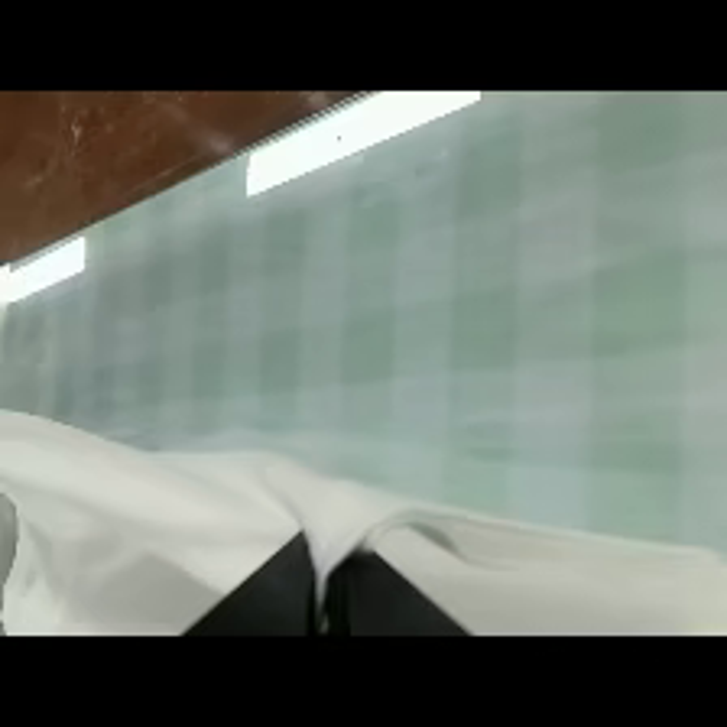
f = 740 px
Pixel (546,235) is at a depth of thirty-five centimetres.
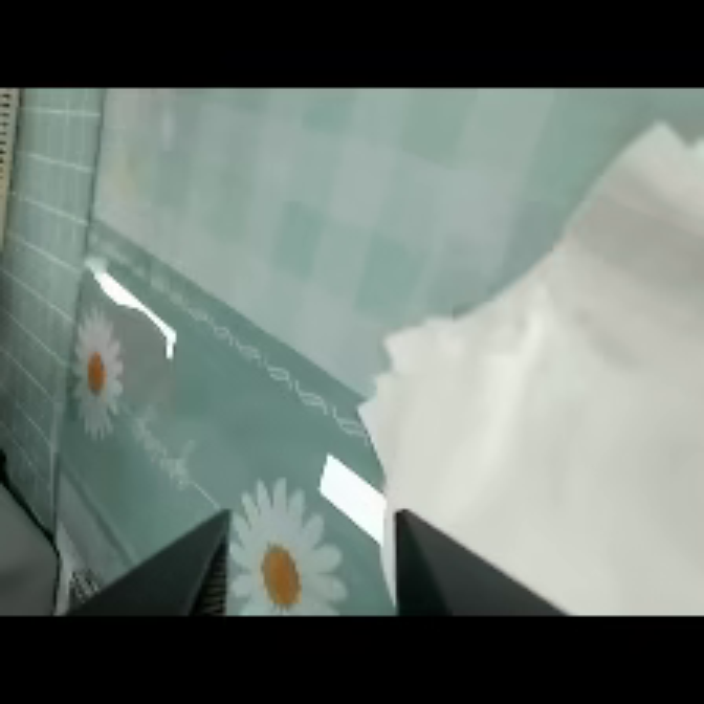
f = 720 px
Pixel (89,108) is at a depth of sixty-two centimetres.
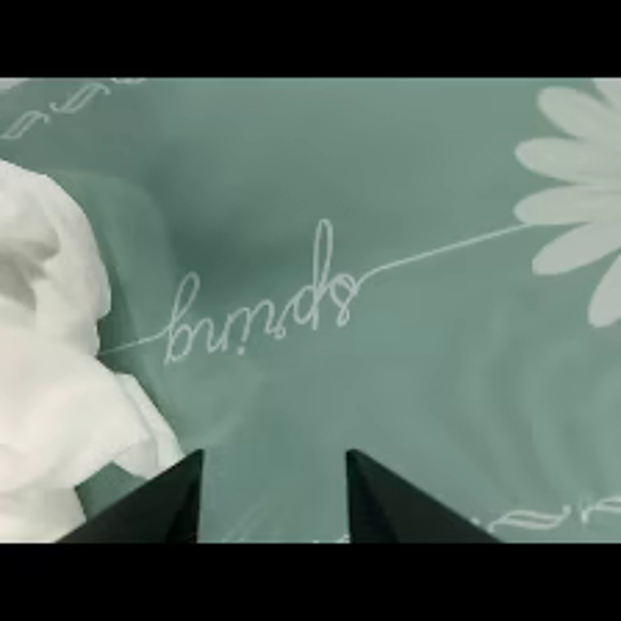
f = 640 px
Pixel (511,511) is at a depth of twenty-six centimetres.
